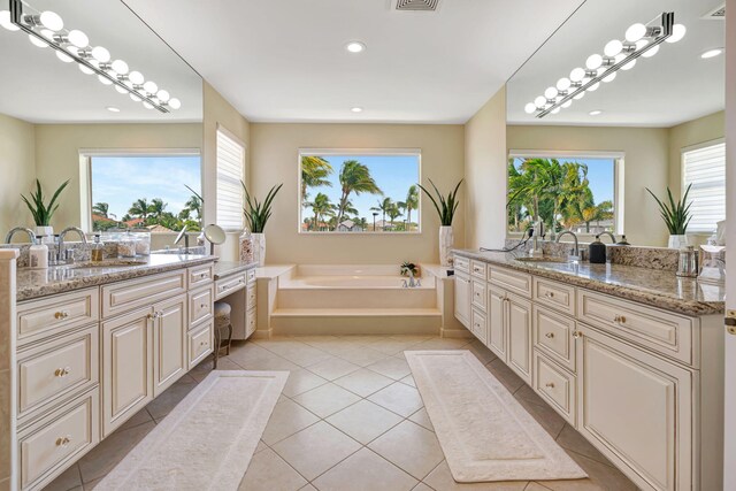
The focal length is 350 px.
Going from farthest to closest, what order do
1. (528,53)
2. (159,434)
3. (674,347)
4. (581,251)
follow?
(528,53) > (581,251) > (159,434) > (674,347)

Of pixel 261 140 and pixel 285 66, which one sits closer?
pixel 285 66

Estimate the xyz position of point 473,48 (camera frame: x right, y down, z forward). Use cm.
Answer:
(82, -153, 269)

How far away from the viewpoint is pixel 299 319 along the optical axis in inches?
135

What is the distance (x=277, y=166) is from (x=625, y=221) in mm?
3773

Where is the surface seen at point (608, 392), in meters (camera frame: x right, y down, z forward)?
(0.94, 0.57, 1.35)

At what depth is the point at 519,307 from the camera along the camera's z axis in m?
2.12

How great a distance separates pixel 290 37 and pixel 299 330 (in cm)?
254

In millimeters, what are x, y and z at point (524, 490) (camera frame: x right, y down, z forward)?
(645, 1006, 1423)

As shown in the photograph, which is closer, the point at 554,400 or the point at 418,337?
the point at 554,400

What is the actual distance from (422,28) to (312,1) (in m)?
0.78

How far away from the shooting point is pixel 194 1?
7.04 feet

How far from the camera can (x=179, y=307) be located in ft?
6.70

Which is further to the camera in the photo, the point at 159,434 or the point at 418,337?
the point at 418,337

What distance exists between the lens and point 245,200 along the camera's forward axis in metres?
4.32

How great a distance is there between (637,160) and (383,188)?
124 inches

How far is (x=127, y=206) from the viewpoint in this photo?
2336 mm

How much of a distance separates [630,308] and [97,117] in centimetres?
289

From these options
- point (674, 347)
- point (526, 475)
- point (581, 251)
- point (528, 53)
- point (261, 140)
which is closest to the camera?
point (674, 347)

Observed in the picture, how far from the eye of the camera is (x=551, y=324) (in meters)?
1.76

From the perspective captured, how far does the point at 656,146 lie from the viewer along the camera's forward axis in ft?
5.78

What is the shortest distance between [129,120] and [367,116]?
264cm

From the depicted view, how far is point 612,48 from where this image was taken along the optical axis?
2.11m
